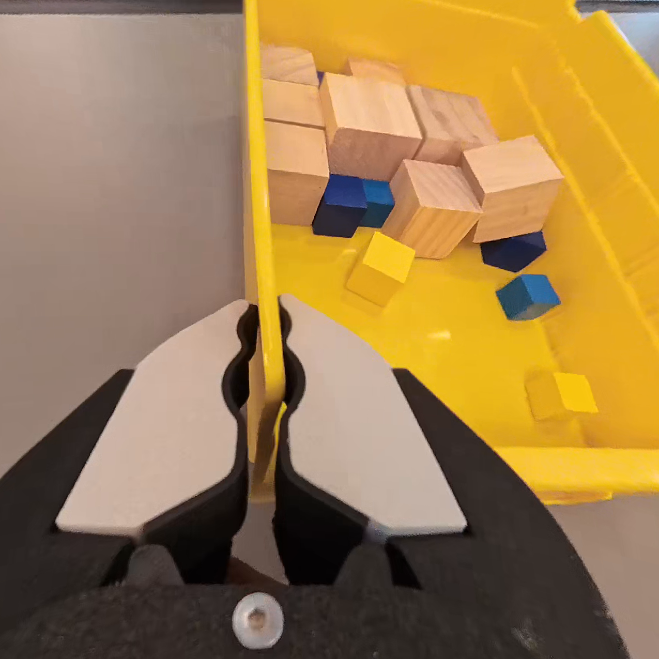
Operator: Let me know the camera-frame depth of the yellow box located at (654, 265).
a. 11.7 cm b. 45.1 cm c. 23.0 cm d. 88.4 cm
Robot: c
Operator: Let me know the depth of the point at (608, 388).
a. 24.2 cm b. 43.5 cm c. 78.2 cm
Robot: a
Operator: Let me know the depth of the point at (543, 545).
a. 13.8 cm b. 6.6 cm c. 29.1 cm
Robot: b
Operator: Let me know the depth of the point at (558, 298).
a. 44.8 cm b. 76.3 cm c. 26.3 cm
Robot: c
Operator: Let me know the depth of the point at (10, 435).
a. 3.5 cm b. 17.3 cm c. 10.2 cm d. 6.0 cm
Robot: b
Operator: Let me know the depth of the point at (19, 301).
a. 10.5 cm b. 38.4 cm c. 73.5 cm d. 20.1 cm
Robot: d
